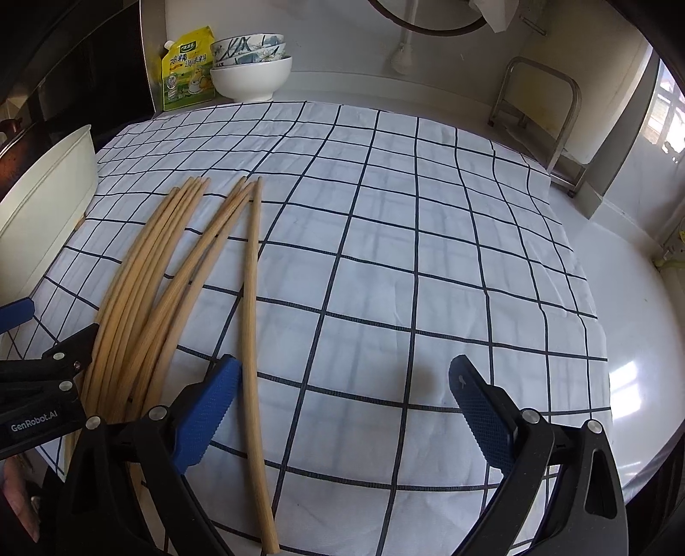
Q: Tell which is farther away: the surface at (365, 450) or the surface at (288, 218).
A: Farther: the surface at (288, 218)
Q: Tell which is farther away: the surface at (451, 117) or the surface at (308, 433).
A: Farther: the surface at (451, 117)
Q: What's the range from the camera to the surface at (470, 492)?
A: About 8.5 cm from the camera.
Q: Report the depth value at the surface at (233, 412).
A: Roughly 10.2 cm.
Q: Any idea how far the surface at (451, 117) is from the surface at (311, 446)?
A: They're about 49.7 cm apart.
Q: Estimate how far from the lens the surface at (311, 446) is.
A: Its depth is about 9.8 cm.
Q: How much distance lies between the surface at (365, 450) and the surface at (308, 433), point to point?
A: ~2.6 cm
